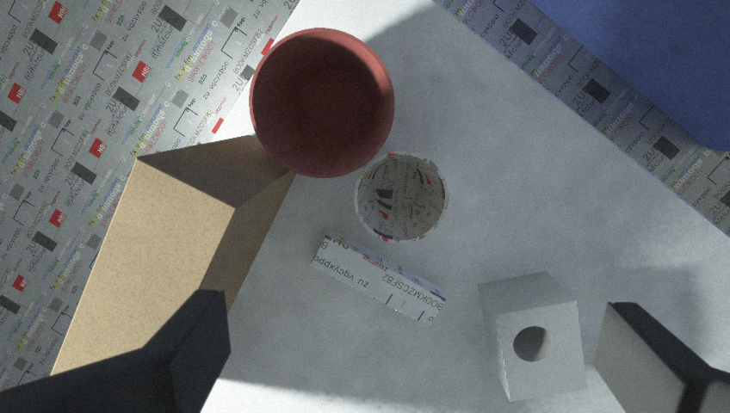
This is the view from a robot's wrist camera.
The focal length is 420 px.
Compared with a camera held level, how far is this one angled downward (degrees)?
77
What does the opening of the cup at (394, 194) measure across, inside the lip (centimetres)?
5.9
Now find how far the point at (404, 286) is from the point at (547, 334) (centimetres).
11.3
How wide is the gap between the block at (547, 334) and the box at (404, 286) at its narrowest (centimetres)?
3.0
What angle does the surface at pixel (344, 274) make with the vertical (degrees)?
90
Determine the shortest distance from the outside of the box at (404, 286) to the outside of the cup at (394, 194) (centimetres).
3.6
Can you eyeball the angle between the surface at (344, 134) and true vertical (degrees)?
90
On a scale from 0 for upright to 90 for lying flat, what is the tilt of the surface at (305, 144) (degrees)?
13
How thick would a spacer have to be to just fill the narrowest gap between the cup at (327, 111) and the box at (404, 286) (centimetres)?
6.2
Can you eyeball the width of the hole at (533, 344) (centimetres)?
2.9
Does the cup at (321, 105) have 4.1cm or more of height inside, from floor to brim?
Yes
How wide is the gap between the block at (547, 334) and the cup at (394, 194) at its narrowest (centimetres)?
8.2
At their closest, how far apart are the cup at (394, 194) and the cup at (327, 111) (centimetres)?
0.3
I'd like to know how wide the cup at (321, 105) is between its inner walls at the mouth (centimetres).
8.3
